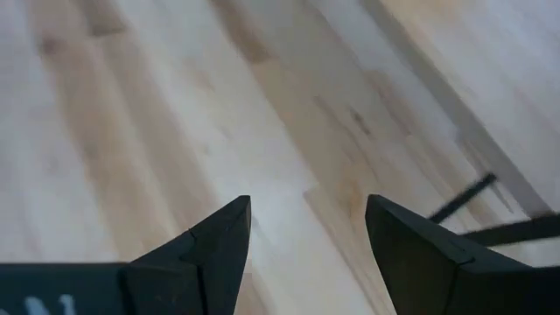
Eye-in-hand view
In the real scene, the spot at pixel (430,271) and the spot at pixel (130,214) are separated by 219 millimeters, point to point.
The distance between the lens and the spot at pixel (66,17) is 279 millimeters.
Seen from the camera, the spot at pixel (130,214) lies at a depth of 220 millimeters.
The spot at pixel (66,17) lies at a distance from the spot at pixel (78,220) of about 208 millimeters.
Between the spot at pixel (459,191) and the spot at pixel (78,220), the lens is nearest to the spot at pixel (78,220).
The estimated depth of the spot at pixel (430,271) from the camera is 67 millimeters.
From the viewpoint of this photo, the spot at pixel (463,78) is 145 millimeters away.
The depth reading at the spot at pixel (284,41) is 328 millimeters.
